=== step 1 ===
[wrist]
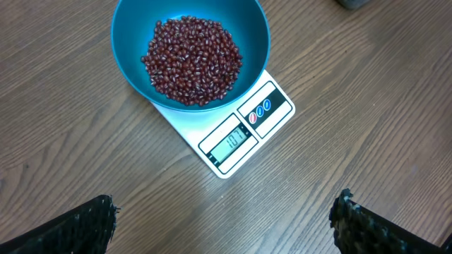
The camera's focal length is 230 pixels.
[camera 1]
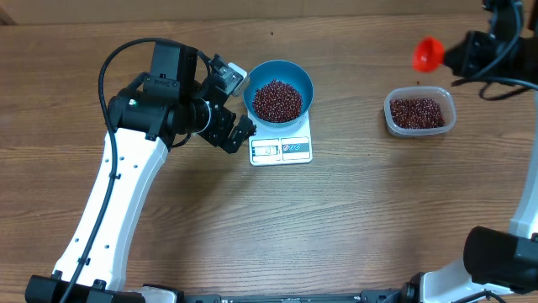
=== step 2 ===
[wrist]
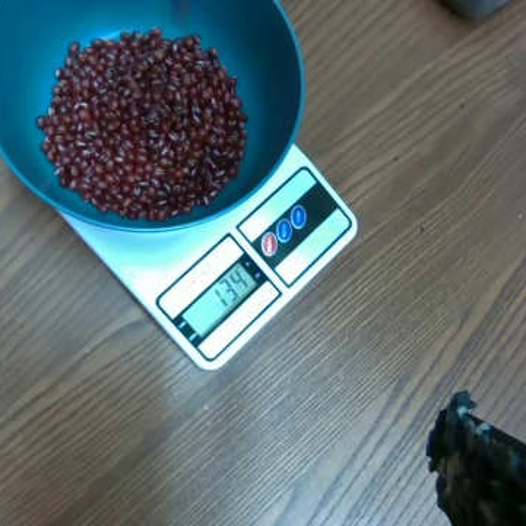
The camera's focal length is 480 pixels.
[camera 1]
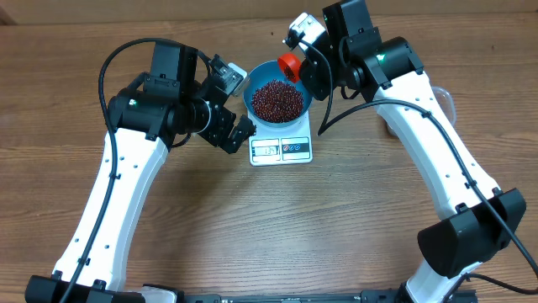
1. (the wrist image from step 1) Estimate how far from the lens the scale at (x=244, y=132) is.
32 cm
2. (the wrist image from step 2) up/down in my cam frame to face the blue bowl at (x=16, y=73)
up
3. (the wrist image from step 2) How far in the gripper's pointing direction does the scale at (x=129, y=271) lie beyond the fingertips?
20 cm
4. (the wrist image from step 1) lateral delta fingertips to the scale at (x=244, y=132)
2 cm to the right
